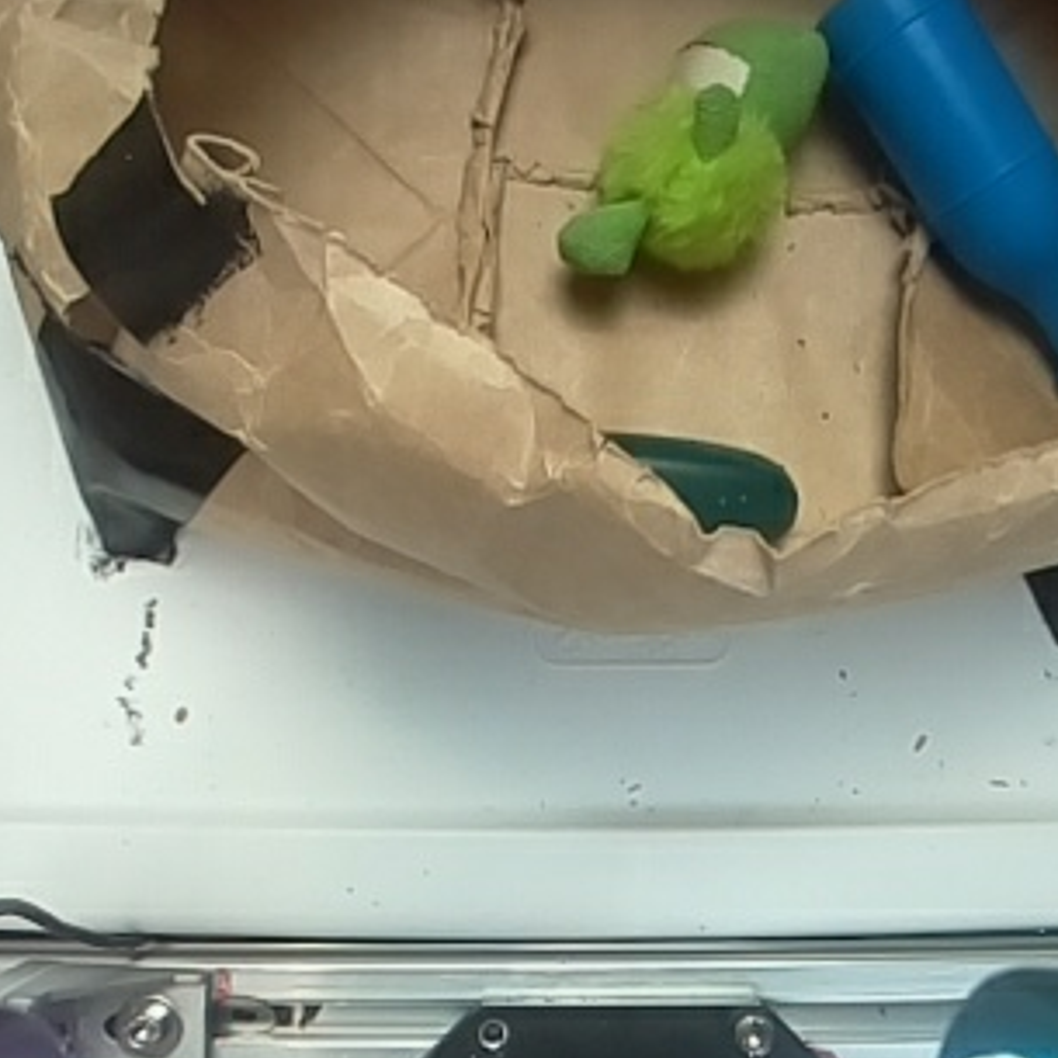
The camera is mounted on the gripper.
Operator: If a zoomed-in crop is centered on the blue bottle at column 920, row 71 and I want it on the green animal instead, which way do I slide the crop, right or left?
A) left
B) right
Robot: A) left
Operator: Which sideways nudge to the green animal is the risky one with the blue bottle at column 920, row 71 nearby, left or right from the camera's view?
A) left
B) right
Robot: B) right
